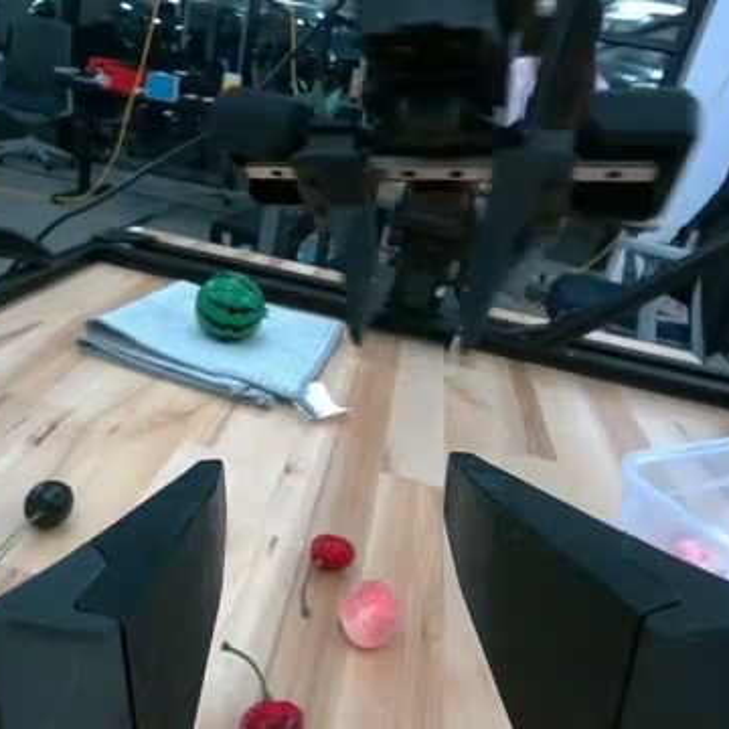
vertical gripper jog to the small red cherry in wrist frame	149mm down
forward gap from the fingertips along the tool axis to the small red cherry	192mm
